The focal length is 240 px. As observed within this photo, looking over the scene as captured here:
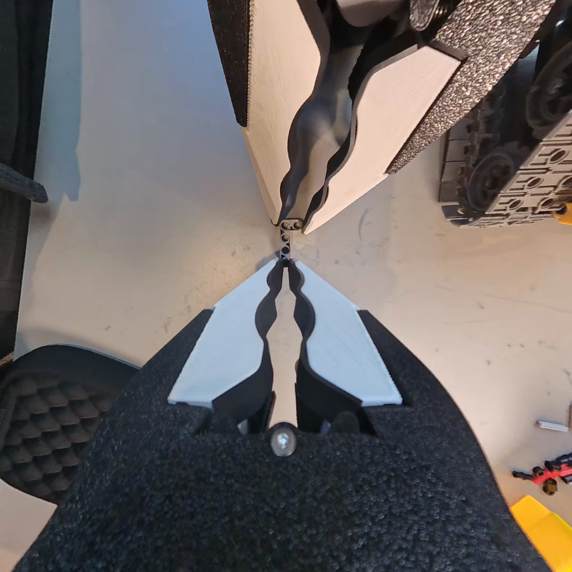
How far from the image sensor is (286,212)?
0.529 feet

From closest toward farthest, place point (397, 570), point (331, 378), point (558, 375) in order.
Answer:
point (397, 570), point (331, 378), point (558, 375)

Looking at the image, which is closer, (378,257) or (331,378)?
(331,378)

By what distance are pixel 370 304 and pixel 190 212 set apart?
0.14m

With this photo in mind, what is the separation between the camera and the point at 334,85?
0.478 feet

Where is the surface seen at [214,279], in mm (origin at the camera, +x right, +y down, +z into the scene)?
(-51, -5, 171)

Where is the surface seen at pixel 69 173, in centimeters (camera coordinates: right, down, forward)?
(-14.0, -7.2, 15.5)

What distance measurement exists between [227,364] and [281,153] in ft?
0.30

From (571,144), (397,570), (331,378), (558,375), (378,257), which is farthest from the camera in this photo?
(558,375)

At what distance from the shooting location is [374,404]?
63 millimetres

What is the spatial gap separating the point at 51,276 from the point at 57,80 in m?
0.12

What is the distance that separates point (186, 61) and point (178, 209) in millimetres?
85

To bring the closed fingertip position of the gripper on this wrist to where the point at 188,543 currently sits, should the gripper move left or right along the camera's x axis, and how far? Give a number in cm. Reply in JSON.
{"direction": "left", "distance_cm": 1.6}

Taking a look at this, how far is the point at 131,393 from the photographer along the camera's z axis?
65 mm

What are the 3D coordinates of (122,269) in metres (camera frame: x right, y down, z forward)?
(-0.115, -0.012, 0.169)

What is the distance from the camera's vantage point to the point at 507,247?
0.17 metres

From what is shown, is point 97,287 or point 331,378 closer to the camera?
point 331,378

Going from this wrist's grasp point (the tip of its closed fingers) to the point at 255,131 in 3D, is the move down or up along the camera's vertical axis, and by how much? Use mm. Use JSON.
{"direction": "up", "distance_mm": 51}

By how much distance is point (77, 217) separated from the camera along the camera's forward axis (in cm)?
16.1

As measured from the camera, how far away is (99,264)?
16.8cm

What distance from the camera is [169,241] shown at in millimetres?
165

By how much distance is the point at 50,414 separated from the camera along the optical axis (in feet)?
0.56

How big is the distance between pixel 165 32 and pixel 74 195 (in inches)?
4.45

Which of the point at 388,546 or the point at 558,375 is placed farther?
the point at 558,375

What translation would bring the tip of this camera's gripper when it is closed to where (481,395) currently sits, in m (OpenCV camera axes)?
(0.157, 0.103, 0.040)

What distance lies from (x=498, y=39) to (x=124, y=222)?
0.20m

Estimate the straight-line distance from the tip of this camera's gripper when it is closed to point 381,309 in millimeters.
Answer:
81
